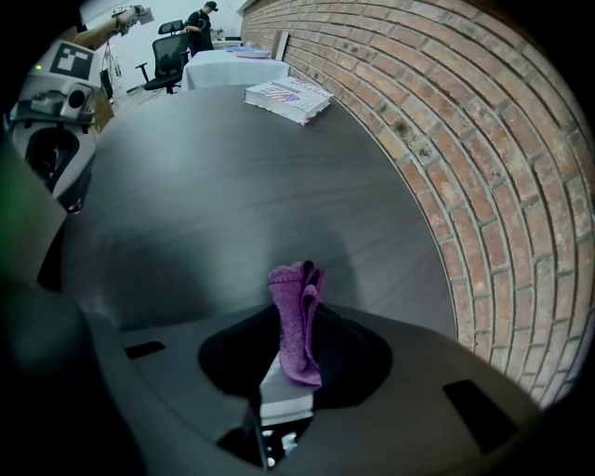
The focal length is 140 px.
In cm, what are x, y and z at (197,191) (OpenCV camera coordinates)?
(-13.6, -6.0, 16.7)

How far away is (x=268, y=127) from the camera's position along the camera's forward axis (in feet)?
0.810

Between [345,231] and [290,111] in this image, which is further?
[290,111]

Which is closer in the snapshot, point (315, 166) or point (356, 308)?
point (356, 308)

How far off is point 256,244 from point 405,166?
437mm

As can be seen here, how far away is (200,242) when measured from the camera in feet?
0.490

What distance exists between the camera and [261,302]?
5.77 inches

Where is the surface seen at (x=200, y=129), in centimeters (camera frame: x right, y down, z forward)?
(-18.6, -20.7, 20.4)

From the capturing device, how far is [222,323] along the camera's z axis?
2.46 inches

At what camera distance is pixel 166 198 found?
15.2 centimetres

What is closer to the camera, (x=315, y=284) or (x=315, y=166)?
(x=315, y=284)

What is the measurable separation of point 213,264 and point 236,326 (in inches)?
4.23

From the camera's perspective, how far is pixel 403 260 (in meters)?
0.227

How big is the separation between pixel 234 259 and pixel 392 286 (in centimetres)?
24.7

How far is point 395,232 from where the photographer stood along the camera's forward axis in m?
0.243

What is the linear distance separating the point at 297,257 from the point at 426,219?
38.1 centimetres

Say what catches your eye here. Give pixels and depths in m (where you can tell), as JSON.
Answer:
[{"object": "cloth", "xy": [297, 321], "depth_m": 0.083}, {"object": "brick wall", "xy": [465, 122]}]

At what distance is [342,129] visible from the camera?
1.065ft
